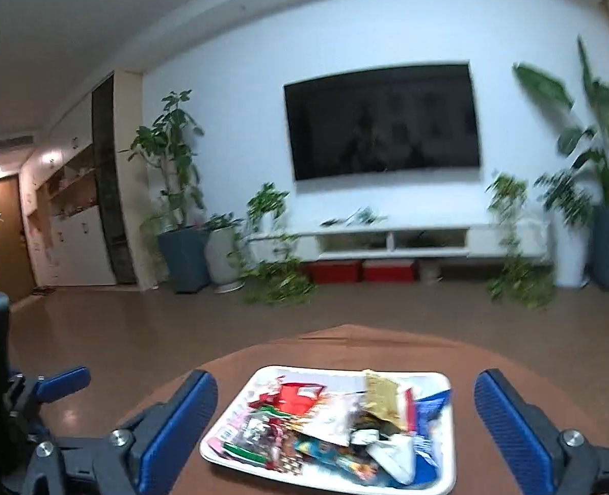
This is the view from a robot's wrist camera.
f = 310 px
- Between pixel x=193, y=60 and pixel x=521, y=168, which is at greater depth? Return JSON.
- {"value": "pixel x=193, y=60"}
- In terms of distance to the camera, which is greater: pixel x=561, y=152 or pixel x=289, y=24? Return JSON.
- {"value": "pixel x=289, y=24"}
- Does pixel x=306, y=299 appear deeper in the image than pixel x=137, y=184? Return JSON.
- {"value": false}
